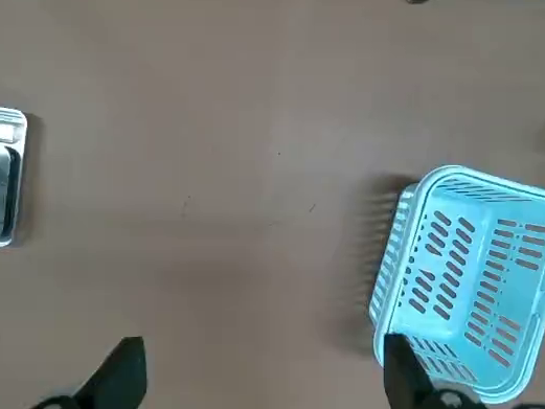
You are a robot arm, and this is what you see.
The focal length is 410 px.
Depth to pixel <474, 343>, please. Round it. 59 cm
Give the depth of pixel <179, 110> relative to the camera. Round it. 63 cm
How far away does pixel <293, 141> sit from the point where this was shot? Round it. 63 cm
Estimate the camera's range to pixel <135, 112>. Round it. 63 cm
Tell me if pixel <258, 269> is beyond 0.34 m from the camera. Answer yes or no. Yes
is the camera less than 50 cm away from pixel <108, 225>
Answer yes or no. No
